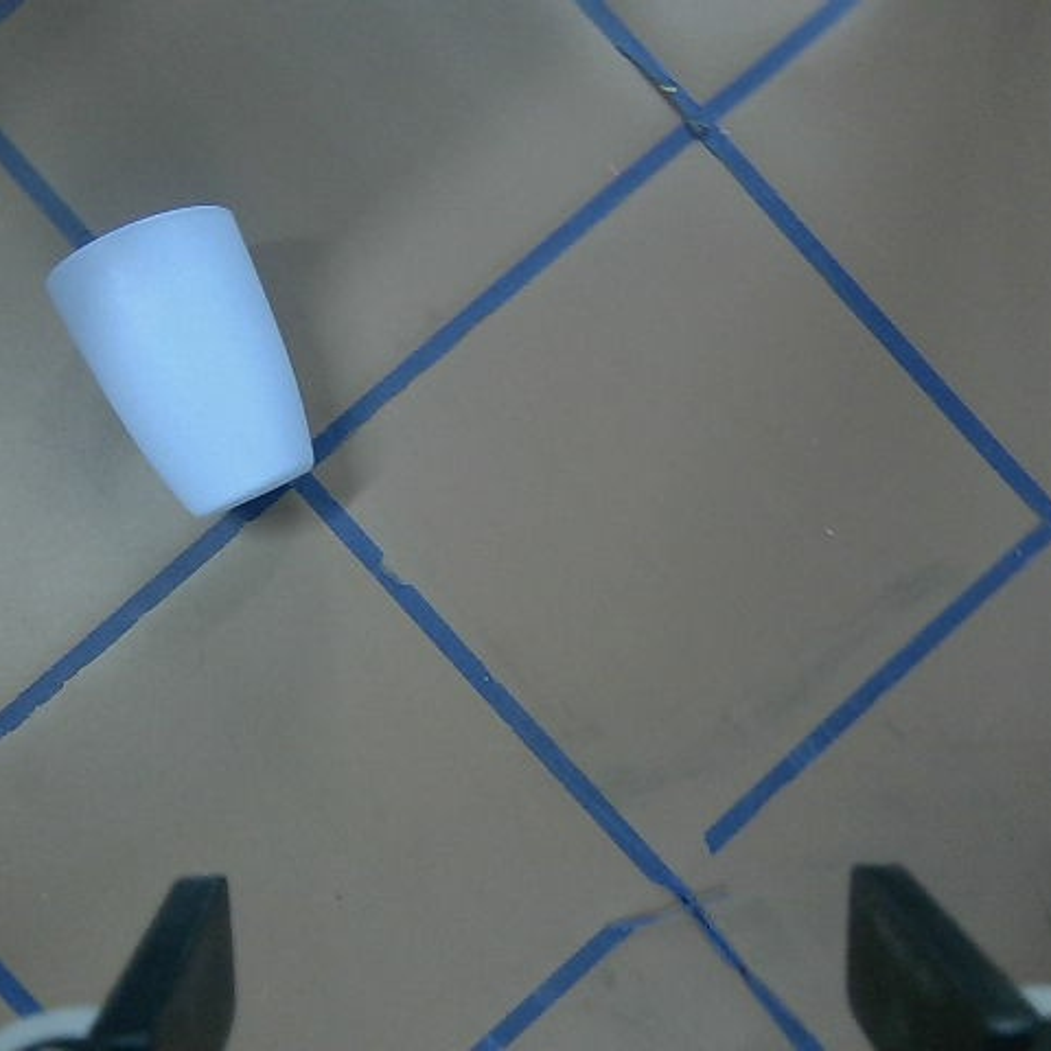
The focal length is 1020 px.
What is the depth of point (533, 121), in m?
0.454
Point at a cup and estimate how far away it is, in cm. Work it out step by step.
Location: (163, 307)
Edge pixels: (129, 226), (246, 500)
Span in the image = √((246 − 129)² + (500 − 226)²) = 298 px
Real span ≈ 10.8 cm
Depth = focal length × real span ÷ span in the image = 1020 × 10.8 ÷ 298 = 37.0 cm
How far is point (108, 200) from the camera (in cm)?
44.8
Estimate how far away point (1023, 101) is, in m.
0.462
